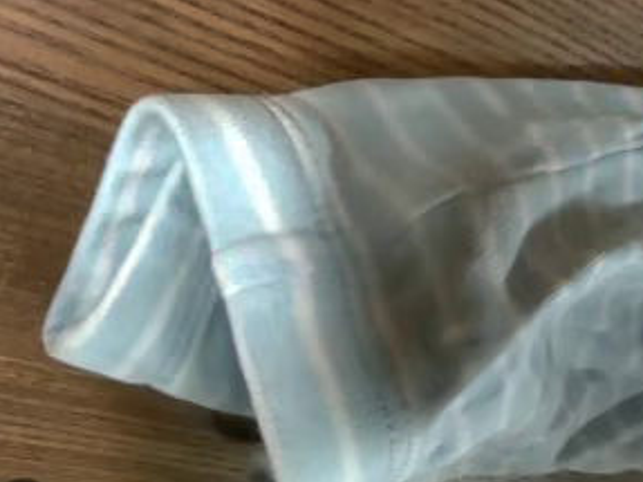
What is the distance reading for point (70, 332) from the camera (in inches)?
5.22

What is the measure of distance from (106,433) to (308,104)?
3.25 inches

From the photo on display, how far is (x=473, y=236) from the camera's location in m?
0.14

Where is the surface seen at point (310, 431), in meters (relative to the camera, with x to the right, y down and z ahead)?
(-0.002, 0.033, 0.126)

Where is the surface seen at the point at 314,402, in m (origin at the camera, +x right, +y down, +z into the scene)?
(-0.001, 0.028, 0.127)

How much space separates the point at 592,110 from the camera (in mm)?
140

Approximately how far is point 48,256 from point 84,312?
1.5 centimetres

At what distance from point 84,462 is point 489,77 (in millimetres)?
117

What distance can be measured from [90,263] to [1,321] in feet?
0.08

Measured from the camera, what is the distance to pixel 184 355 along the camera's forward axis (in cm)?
13.5

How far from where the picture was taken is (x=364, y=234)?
0.13m

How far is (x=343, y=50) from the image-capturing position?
133 mm

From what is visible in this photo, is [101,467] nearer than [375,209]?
No

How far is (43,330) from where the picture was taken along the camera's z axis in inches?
5.55

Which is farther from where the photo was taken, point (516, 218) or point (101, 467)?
point (101, 467)

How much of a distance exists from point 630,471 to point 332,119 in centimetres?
13.7

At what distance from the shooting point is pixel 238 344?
12.4 cm

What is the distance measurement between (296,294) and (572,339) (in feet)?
0.21

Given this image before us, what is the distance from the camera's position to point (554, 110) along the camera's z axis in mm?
138

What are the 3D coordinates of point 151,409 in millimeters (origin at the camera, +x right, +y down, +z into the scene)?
(-36, 36, 157)
